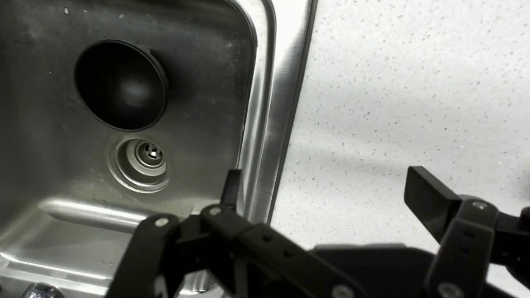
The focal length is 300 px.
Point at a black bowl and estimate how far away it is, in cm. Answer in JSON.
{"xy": [119, 86], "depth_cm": 43.7}
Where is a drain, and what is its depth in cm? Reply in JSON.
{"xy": [141, 166], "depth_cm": 52.9}
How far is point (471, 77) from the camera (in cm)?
30.2
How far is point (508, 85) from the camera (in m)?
0.30
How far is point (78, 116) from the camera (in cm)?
47.4
